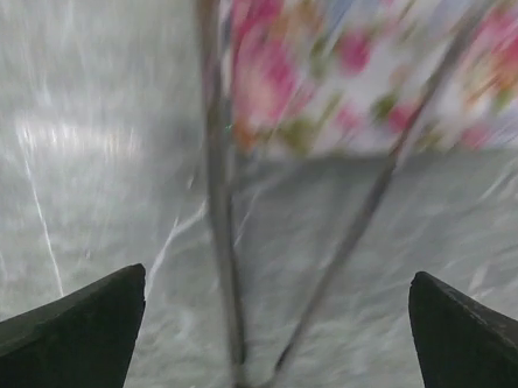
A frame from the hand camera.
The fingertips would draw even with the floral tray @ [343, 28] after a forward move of 4 in.
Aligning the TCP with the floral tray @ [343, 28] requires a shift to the right.
